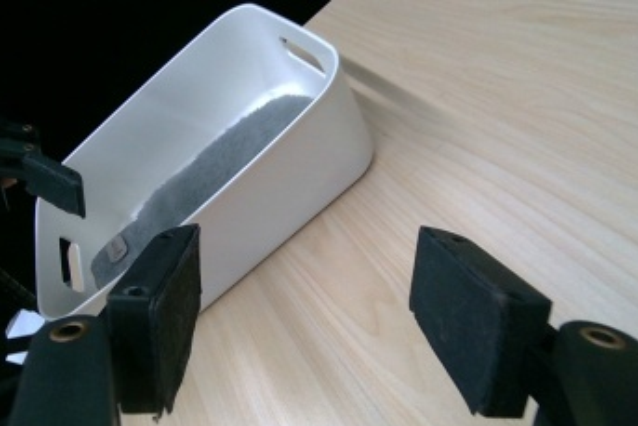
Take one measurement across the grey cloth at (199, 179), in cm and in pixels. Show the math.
Physical size ≈ 21.9 cm
Edges: (92, 271), (299, 95)
Size in the image = √((299 - 92)² + (271 - 95)²) = 272 px
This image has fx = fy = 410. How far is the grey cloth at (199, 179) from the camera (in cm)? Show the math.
Depth = focal length × physical size / size in the image = 410 × 21.9 / 272 = 33.0 cm
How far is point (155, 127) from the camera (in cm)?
41.7
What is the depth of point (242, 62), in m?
0.41
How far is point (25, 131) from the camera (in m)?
0.23
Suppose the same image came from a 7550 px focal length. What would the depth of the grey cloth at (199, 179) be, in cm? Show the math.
Depth = focal length × physical size / size in the image = 7550 × 21.9 / 272 = 607.9 cm
